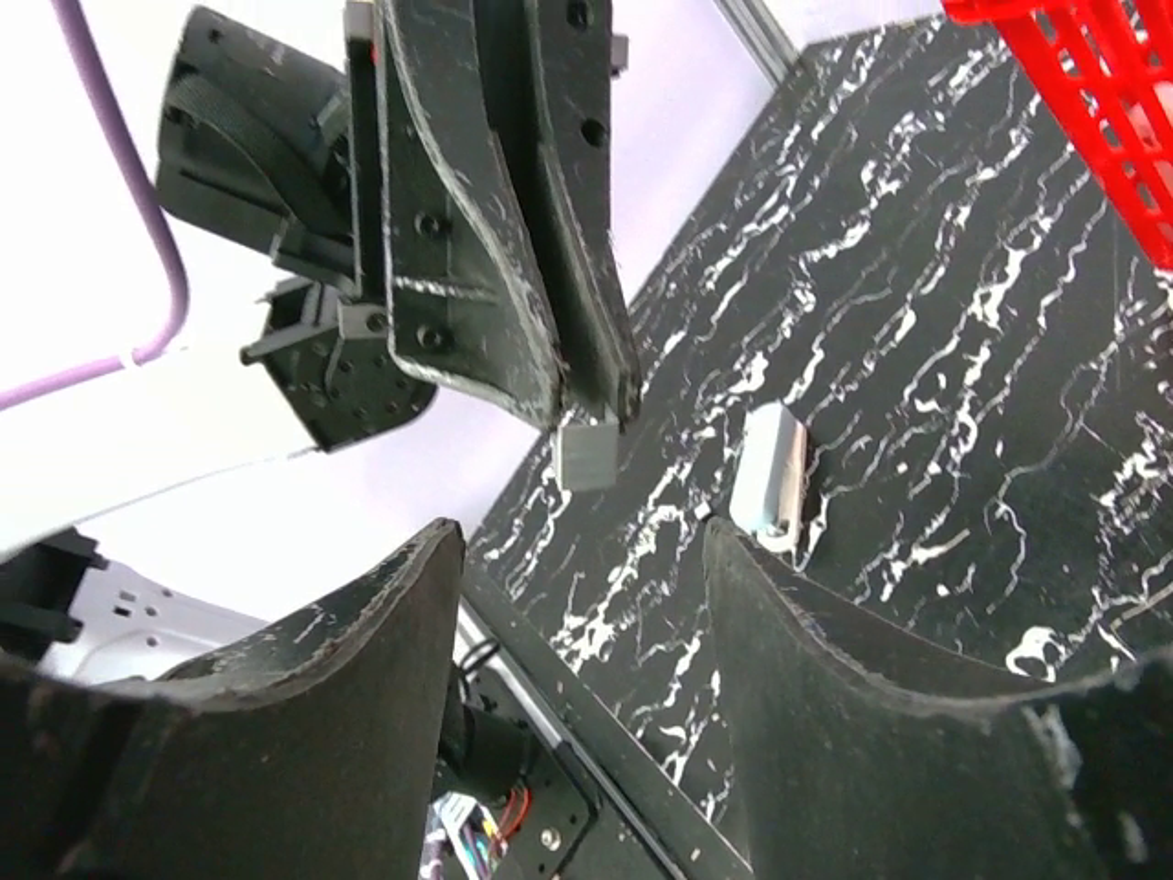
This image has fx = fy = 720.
required jaw opening for the staples (cm):
1.3
deeper object, the staples vs the stapler:
stapler
